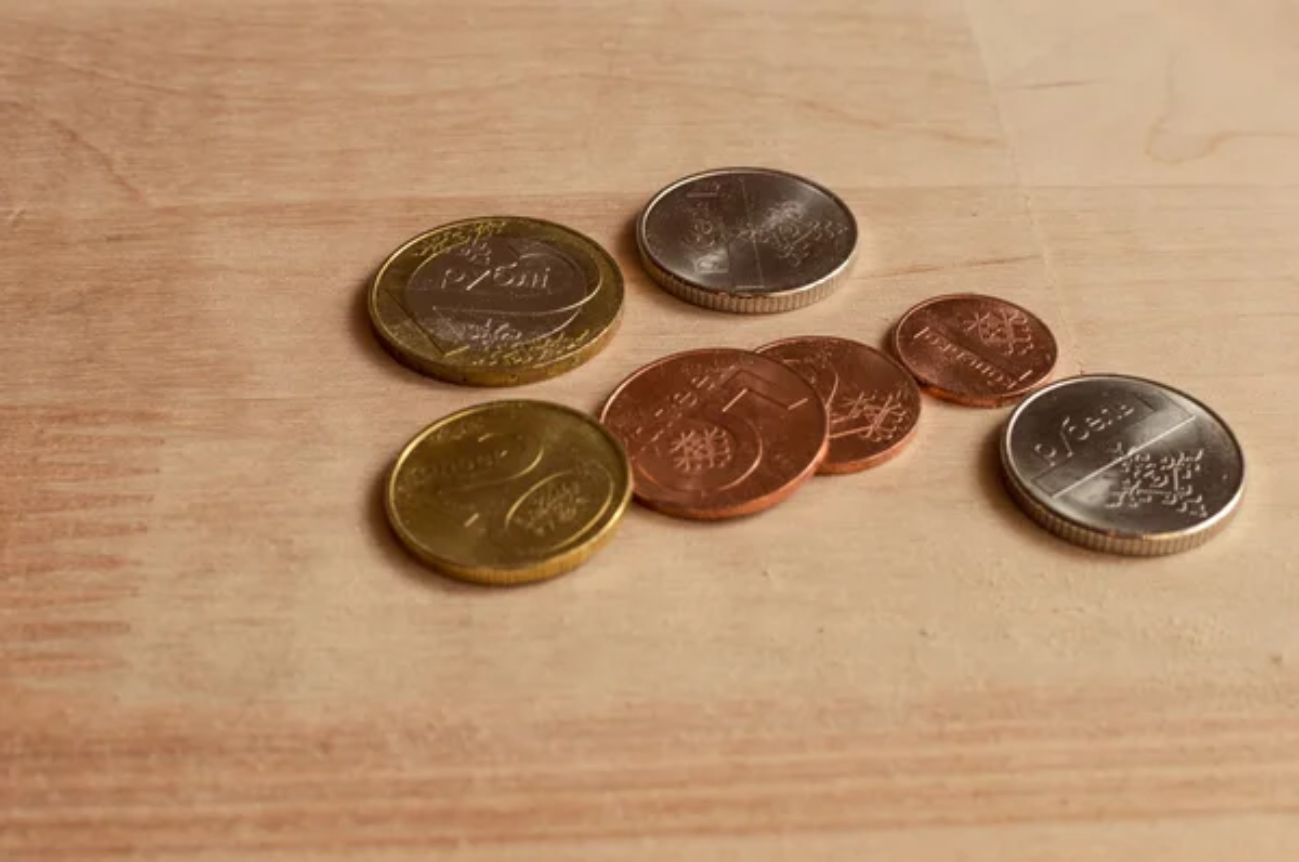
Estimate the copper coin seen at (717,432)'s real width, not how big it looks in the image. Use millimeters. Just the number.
19

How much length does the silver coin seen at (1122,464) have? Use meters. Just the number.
0.021

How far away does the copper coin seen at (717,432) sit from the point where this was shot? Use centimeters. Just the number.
19.0

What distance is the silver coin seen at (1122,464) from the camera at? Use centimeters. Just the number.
18.8

